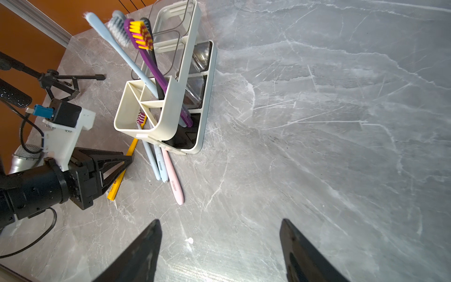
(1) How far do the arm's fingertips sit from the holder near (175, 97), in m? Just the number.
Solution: 0.166
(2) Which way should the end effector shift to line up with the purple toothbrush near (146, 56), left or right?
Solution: left
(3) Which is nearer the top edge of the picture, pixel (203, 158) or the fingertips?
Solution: pixel (203, 158)
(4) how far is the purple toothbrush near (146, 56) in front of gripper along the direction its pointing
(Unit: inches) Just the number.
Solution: 4.6
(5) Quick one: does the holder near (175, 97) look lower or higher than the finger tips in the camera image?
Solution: higher
